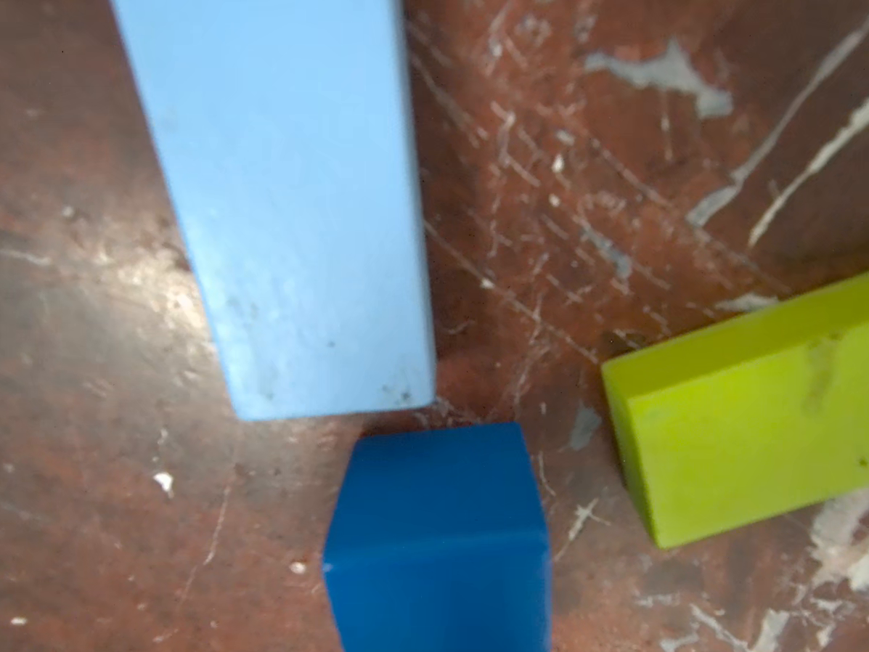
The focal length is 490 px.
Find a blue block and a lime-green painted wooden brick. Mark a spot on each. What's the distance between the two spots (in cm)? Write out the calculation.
Blue block: at (438, 564), depth ≈ 6.5 cm
Lime-green painted wooden brick: at (849, 385), depth ≈ 7.6 cm
Difference across the image ≈ 6.7 cm
Depth difference = 7.6 - 6.5 = 1.1 cm
Straight-line distance = sqrt(difference across the image^2 + depth difference^2) = sqrt(6.7^2 + 1.1^2) = 6.8 cm
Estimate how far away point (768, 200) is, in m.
0.077
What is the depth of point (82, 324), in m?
0.077
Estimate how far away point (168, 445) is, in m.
0.087
